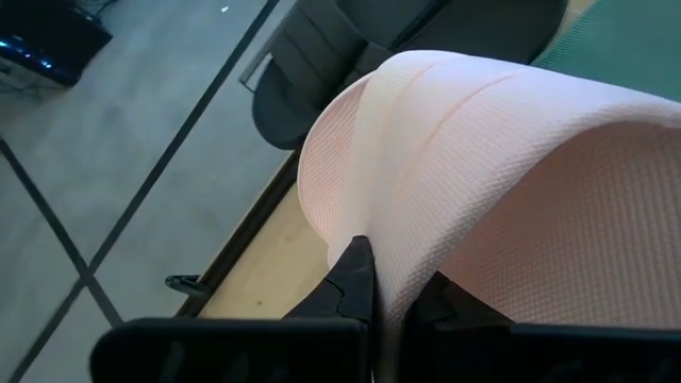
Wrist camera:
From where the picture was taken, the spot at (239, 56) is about 1.696 m away.
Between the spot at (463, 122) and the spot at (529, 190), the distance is 0.058 m.
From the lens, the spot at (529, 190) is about 0.123 m away.
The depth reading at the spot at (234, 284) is 0.484 m.
